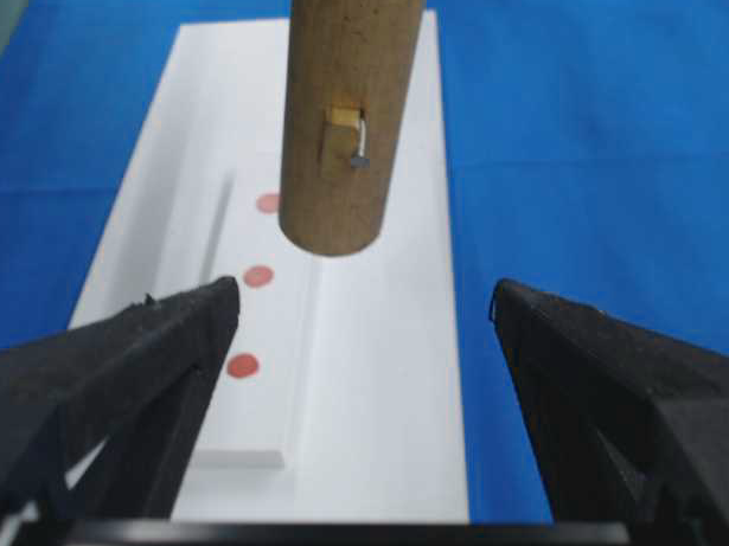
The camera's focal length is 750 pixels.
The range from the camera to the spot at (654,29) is 24.3 in.
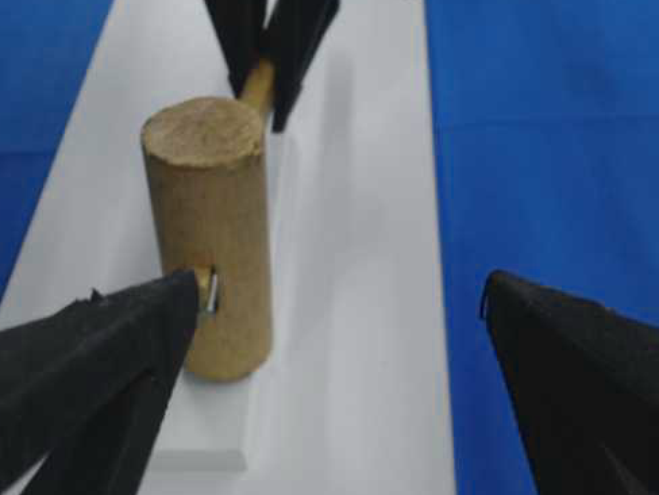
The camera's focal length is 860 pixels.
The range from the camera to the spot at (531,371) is 5.5 in.
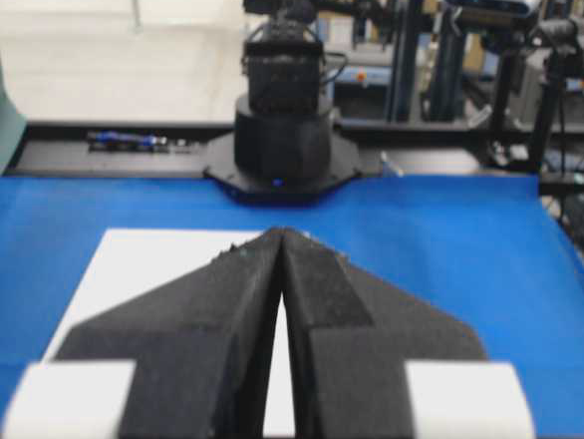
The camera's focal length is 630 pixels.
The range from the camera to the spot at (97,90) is 124.7 in.
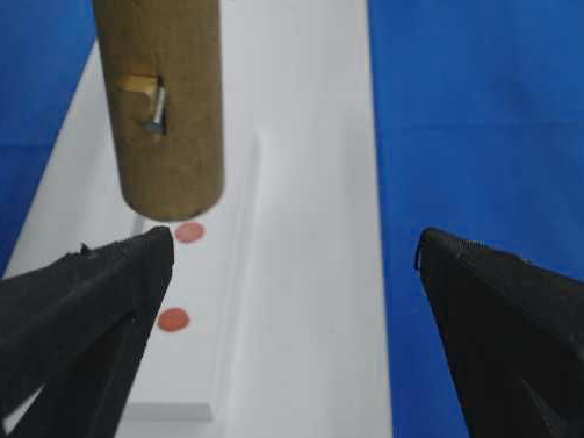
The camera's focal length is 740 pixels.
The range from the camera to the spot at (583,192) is 18.5 in.
